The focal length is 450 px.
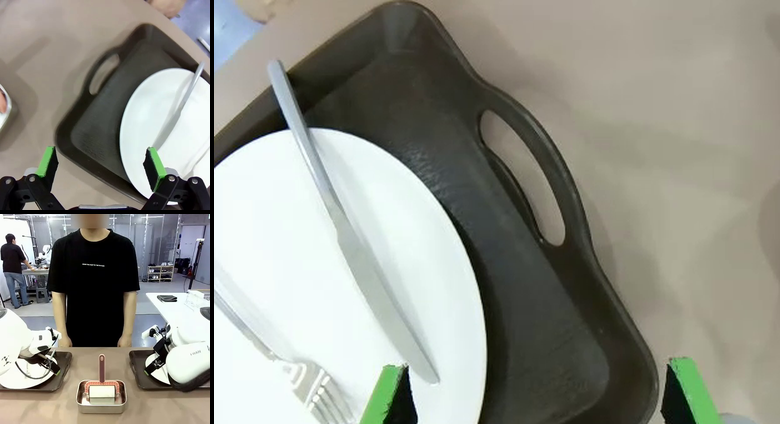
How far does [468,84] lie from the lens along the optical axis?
248mm

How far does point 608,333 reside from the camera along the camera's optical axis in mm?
219

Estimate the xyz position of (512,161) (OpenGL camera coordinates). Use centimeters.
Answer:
(0.8, 2.9, -25.8)

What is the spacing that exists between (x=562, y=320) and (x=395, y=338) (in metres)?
0.090

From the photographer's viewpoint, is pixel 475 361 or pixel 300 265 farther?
pixel 300 265

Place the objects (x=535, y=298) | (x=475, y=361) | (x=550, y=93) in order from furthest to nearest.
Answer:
(x=550, y=93) → (x=535, y=298) → (x=475, y=361)

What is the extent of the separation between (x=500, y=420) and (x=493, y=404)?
0.010 m

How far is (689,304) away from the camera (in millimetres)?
226

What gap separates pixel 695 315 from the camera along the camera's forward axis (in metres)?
0.224

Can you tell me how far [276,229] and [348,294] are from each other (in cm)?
6.6

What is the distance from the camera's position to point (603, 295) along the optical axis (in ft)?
0.695

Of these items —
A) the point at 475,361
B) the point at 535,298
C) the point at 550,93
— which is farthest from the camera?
the point at 550,93

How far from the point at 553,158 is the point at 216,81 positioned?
0.964 ft

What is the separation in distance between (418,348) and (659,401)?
0.430 ft

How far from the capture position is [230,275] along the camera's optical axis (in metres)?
0.260

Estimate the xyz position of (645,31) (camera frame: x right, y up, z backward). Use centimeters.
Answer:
(9.1, 11.4, -25.9)

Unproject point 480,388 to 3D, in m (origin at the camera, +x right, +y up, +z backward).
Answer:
(-0.009, -0.087, -0.214)

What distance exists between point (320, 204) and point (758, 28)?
298 mm

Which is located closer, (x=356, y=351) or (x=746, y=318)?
(x=746, y=318)

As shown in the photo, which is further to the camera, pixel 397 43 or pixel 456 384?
pixel 397 43

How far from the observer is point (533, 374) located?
0.231m

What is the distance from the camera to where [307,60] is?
0.262 metres

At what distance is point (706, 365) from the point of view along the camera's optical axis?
0.715 ft
